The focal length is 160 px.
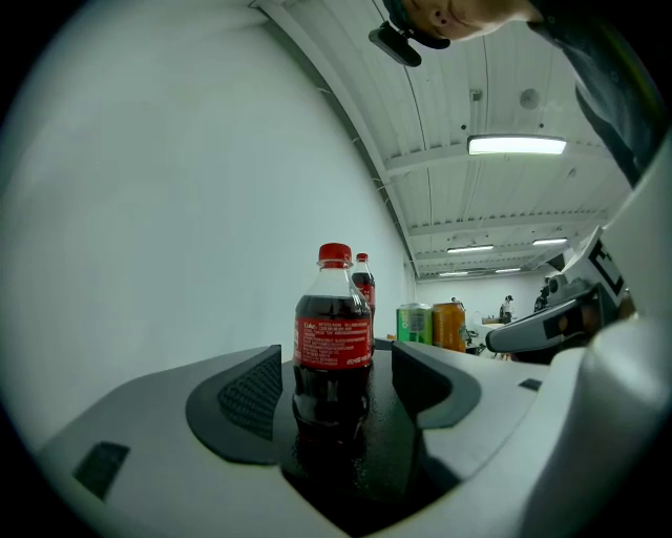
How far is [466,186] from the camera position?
1.821 m

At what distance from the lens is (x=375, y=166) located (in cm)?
158.4

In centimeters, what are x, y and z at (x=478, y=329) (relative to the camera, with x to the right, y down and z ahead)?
(472.8, 208.7, 414.1)

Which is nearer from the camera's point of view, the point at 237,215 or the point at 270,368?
the point at 270,368

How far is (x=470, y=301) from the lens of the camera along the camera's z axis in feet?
14.695

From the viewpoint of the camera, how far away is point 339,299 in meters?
0.106

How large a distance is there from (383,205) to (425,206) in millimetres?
893

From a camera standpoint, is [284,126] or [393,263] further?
[393,263]

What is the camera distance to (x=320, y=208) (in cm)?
79.8

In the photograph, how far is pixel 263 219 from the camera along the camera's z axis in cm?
49.2

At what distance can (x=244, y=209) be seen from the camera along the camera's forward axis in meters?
0.430

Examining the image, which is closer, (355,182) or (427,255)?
(355,182)

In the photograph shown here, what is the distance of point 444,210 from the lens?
8.113 feet

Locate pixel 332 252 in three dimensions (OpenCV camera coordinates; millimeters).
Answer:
(-4, -12, 122)

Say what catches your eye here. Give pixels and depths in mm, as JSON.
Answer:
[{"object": "upright red-capped dark cola bottle", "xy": [333, 337], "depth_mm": 93}]

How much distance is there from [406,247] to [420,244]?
37.2 centimetres

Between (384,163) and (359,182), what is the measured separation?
64.6 centimetres

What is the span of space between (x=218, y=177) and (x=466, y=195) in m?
3.039
